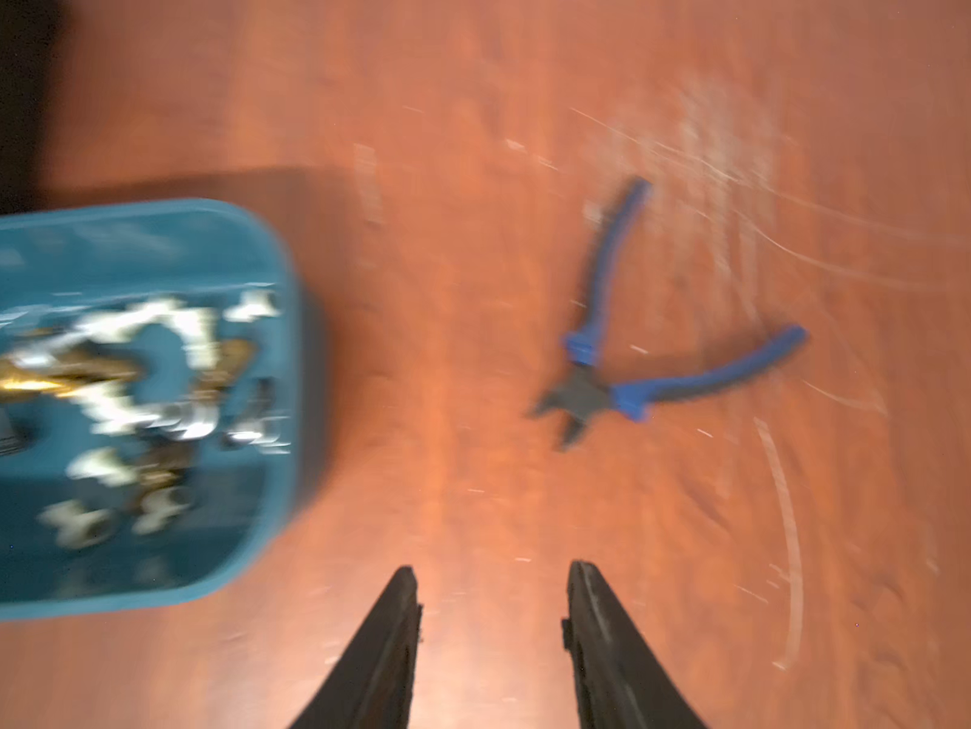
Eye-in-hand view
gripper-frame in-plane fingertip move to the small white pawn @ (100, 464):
left: 23 centimeters; down: 6 centimeters
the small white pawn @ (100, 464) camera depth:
23 centimeters
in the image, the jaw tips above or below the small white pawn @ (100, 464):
below
